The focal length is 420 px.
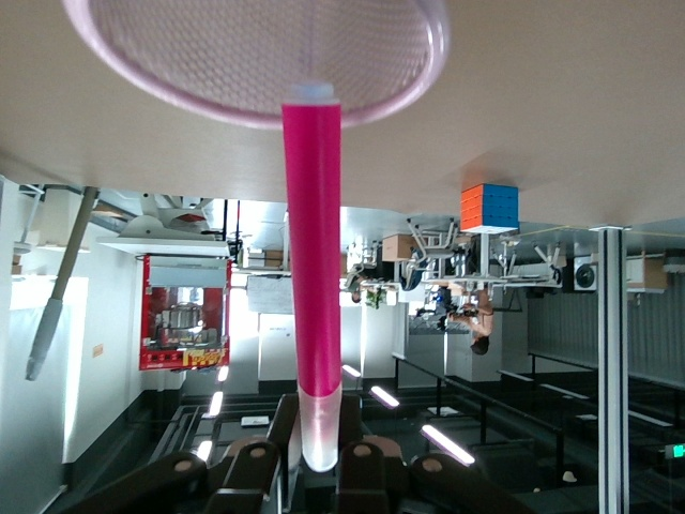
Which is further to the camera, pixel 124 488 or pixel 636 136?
pixel 636 136

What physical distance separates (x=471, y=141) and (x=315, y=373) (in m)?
0.341

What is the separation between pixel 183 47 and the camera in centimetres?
11.4

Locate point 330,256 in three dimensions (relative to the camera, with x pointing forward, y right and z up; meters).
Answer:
(0.115, -0.004, 0.001)

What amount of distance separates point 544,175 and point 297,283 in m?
0.487

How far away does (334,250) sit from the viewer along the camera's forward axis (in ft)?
0.378

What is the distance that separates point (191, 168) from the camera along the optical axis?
515mm

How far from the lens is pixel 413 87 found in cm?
11.4

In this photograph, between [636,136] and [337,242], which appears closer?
[337,242]

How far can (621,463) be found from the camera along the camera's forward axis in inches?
32.29

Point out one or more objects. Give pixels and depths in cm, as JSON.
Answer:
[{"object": "pink marker", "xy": [313, 269], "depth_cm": 11.6}, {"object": "cube", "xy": [489, 208], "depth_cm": 56.9}]

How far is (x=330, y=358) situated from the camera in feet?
0.440

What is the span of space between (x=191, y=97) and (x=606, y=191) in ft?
2.048

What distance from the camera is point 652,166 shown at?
46.7 cm

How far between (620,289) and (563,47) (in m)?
0.760

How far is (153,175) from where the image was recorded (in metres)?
0.553

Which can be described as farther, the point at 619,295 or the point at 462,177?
the point at 619,295

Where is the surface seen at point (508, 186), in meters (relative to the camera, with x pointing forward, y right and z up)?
(0.576, 0.227, 0.104)
